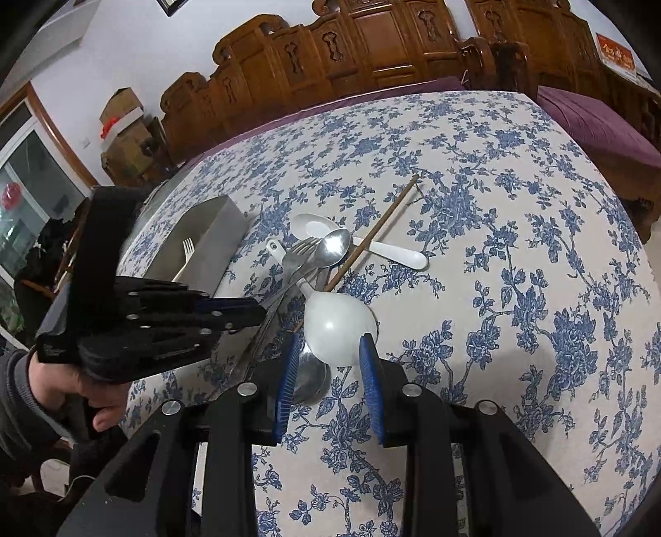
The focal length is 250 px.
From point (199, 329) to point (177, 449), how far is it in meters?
0.102

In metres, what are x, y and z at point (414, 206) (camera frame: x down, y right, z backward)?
(-0.077, 0.091, -0.252)

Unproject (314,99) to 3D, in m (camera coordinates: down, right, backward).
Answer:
(-0.939, -0.078, -1.092)

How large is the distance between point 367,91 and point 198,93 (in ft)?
3.808

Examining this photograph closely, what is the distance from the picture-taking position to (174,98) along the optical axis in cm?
128.1

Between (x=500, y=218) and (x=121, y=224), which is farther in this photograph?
(x=500, y=218)

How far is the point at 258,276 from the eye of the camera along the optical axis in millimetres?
280

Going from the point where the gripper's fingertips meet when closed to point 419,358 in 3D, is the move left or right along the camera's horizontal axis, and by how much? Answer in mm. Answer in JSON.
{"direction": "right", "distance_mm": 63}

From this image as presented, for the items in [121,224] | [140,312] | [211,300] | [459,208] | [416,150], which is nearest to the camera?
[121,224]

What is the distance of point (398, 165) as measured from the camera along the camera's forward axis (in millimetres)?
307

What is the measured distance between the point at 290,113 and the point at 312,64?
0.319m

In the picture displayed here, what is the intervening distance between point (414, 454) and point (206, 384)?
229 mm

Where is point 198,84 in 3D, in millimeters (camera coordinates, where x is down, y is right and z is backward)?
(-1313, -877, -1167)

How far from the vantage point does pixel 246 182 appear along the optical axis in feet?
1.523

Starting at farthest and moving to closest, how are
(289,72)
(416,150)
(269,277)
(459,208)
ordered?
(289,72) > (416,150) > (269,277) > (459,208)

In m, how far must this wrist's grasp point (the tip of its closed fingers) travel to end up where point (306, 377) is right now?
0.071

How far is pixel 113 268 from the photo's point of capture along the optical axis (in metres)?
0.094

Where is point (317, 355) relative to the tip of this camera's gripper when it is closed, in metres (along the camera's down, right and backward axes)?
(0.022, -0.010, -0.060)

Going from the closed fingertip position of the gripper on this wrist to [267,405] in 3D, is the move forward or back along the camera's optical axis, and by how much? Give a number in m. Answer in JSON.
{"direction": "back", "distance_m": 0.055}

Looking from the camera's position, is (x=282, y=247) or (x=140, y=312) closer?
(x=140, y=312)

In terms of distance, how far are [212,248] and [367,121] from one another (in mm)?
388

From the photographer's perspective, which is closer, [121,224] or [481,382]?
[121,224]

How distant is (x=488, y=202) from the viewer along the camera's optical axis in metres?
0.217

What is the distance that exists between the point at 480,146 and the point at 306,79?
1181mm

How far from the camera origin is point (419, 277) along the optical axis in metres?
0.202

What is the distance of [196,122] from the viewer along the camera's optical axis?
1402mm

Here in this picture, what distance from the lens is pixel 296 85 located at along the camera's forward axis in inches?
41.68
